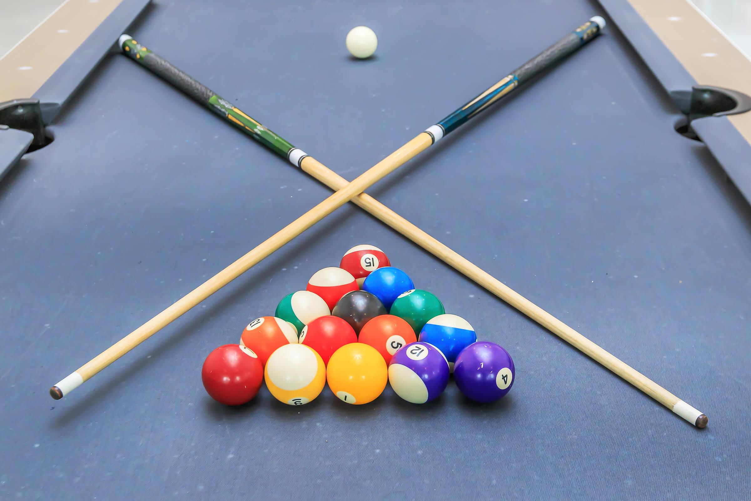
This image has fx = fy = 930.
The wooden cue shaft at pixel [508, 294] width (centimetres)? 1.4
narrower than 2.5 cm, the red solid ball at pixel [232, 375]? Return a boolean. False
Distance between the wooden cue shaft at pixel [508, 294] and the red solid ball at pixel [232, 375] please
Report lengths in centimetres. 31.0
